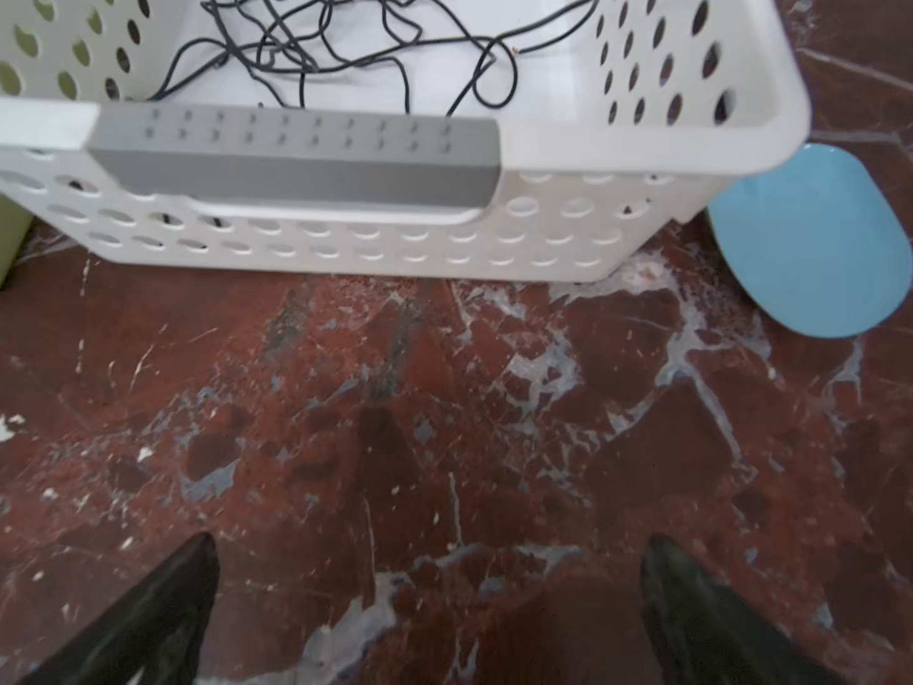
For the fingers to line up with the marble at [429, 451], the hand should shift 3 millimetres right.
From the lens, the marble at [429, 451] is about 143 millimetres away.
